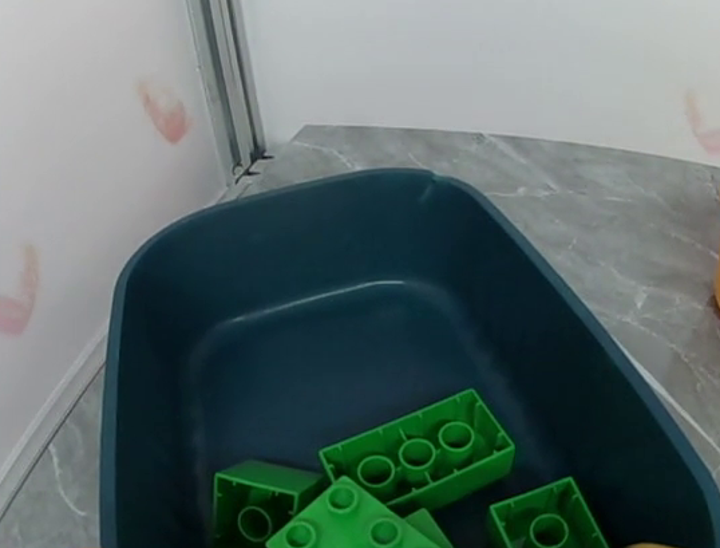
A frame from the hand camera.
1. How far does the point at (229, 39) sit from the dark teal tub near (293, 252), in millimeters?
259 mm
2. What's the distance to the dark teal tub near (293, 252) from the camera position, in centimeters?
27.8 cm
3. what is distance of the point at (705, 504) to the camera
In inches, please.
4.6 in
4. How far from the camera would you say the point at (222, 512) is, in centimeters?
18.0 cm
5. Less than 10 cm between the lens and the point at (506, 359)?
no
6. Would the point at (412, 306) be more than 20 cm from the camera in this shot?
yes
